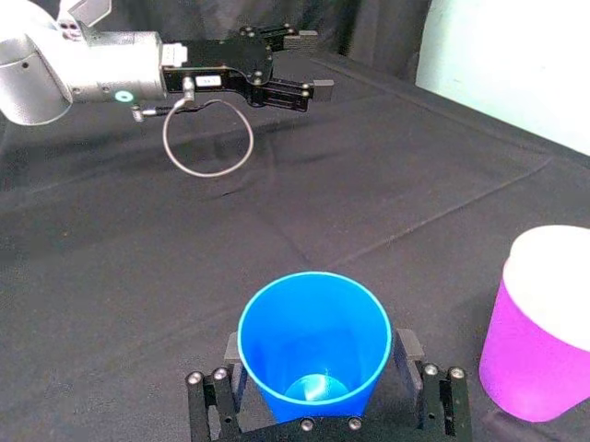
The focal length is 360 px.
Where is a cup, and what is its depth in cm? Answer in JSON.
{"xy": [314, 331], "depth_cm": 18.6}
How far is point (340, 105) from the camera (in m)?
0.540
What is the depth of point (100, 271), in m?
0.300
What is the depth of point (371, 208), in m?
0.347
